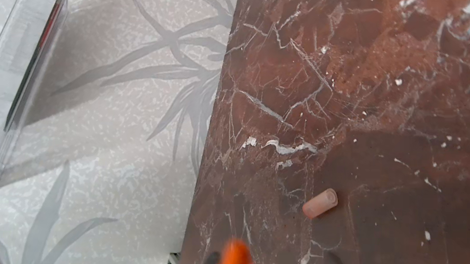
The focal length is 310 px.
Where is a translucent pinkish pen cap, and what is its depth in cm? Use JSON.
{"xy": [325, 199], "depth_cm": 28.9}
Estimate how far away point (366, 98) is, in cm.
29.1
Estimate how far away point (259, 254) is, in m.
0.38
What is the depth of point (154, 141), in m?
0.68
